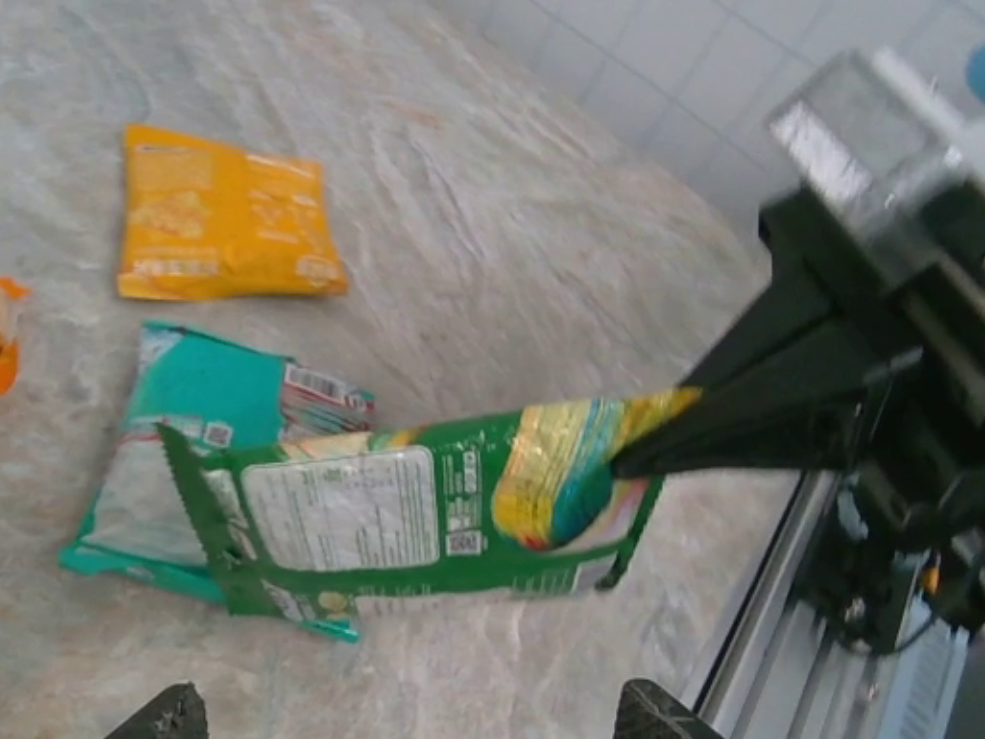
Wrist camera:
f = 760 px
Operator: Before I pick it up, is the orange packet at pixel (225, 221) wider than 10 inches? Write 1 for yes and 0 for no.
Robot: 0
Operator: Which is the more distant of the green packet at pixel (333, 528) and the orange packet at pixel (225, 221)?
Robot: the orange packet
